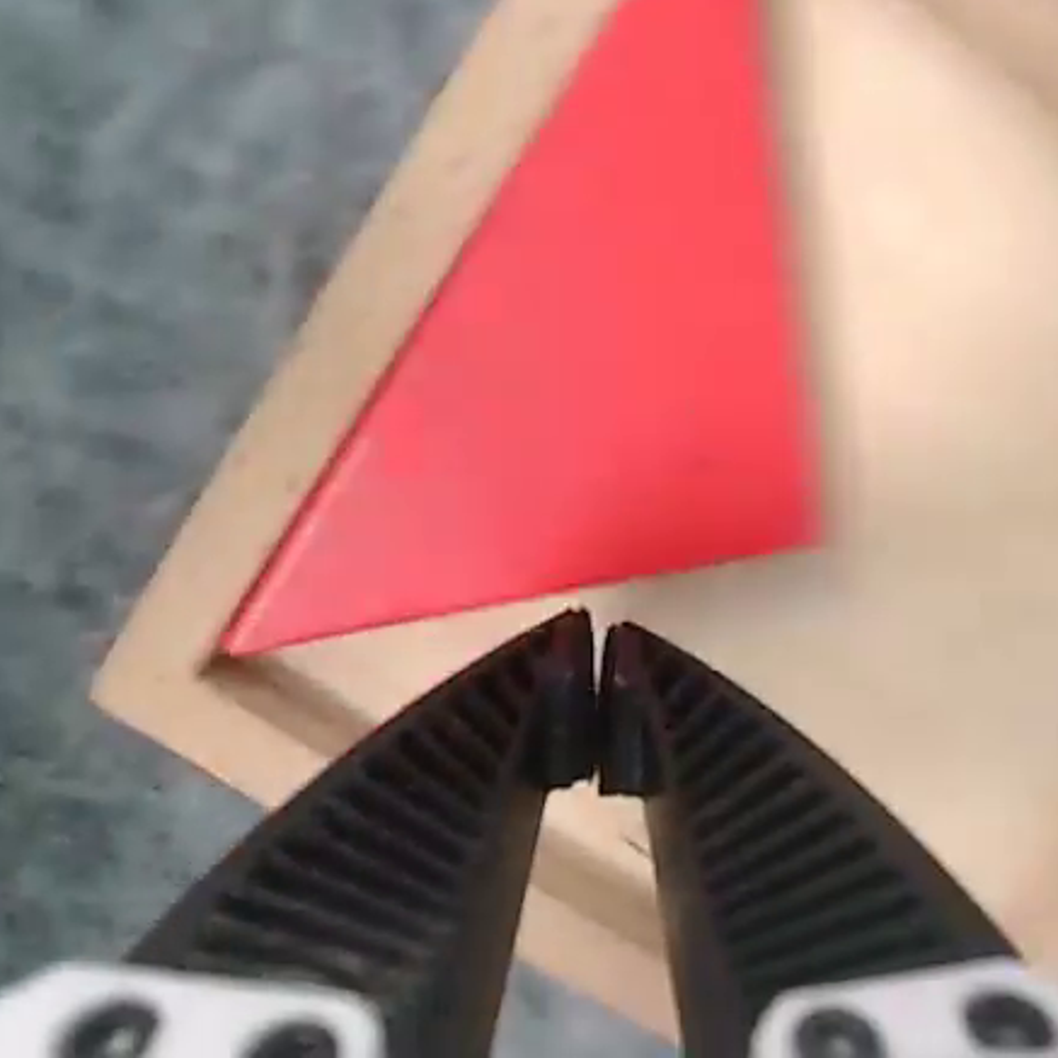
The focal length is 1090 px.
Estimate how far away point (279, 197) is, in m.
0.12
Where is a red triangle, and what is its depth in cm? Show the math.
Pixel: (589, 415)
Edges: (458, 256), (812, 476)
Size in pixels = √((812 - 458)² + (476 - 256)²) = 417 px
True size ≈ 4.4 cm
Depth = focal length × true size / size in pixels = 1090 × 4.4 / 417 = 11.5 cm
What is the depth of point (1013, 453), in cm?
12.5
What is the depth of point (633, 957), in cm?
13.4
